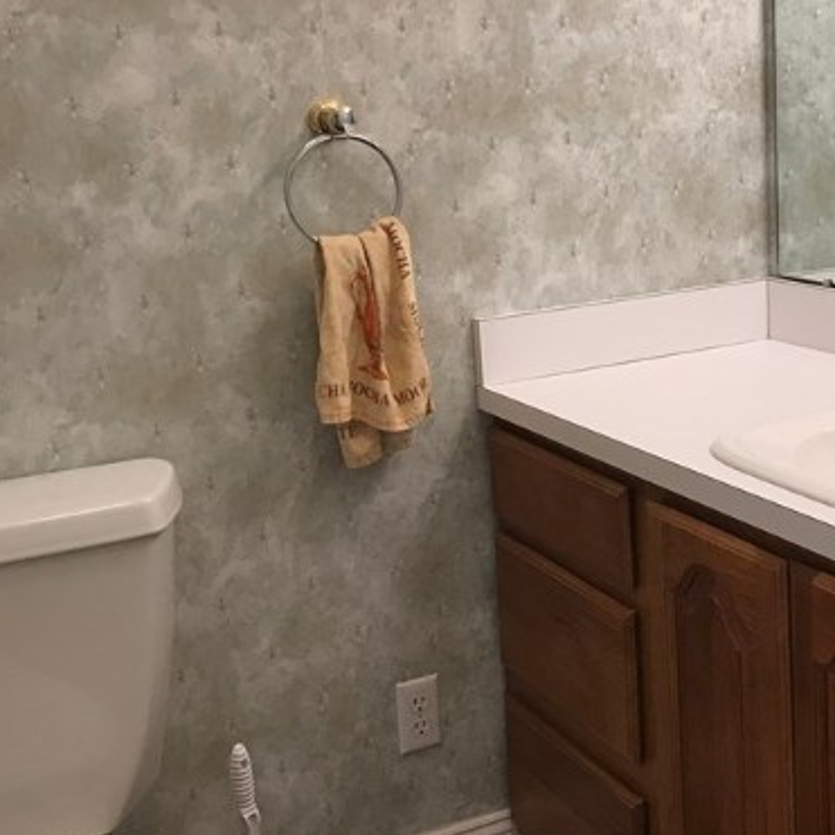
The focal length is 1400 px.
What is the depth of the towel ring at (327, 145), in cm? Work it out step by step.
Edge pixels: (281, 189), (404, 189)
Physical span ≈ 16.9 cm
Span in pixels = 404 - 281 = 123 px
Depth = focal length * physical span / span in pixels = 1400 * 16.9 / 123 = 192.4 cm
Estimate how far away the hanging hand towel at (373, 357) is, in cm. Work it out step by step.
Edge pixels: (343, 234), (377, 462)
Physical span ≈ 32.5 cm
Span in pixels = sqrt((377 - 343)^2 + (462 - 234)^2) = 231 px
Depth = focal length * physical span / span in pixels = 1400 * 32.5 / 231 = 197.0 cm
